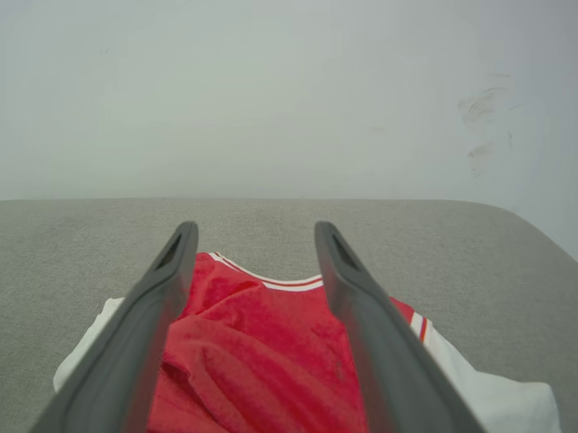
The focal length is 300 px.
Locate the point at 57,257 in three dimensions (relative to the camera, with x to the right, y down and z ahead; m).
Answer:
(-0.301, 0.053, 0.346)

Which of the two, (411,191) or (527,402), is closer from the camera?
(527,402)

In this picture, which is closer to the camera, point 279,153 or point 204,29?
point 204,29

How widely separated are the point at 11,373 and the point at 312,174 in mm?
584

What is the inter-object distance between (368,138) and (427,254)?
0.33m

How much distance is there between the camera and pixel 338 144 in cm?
63.3

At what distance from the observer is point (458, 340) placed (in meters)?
0.27

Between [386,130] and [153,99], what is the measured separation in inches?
19.20

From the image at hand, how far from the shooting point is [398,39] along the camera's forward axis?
537 millimetres

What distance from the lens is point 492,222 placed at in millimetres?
452

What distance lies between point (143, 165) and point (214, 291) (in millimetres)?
527

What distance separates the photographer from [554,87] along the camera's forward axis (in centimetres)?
57.4

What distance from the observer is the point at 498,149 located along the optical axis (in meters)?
0.64

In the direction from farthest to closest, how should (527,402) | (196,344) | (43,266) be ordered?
(43,266) → (527,402) → (196,344)

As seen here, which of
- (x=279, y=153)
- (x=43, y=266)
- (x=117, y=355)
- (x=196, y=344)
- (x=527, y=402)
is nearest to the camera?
(x=117, y=355)

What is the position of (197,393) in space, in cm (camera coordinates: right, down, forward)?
(-5.2, 10.2, 16.3)

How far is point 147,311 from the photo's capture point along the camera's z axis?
0.228 feet

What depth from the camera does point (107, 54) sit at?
0.54 metres

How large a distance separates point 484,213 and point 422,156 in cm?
20.8

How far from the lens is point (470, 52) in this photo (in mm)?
547

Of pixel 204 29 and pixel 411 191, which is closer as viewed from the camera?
pixel 204 29

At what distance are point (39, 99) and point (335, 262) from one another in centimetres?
81.3

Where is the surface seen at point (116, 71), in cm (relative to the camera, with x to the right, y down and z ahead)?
(-35.4, -30.2, 56.0)
